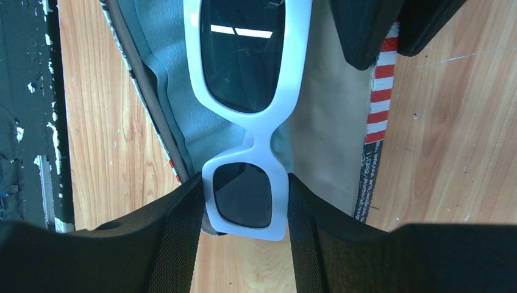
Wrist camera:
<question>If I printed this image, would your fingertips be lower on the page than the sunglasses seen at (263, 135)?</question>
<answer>yes</answer>
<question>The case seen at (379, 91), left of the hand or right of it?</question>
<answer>right</answer>
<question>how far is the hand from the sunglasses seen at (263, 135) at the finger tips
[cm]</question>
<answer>4.6</answer>
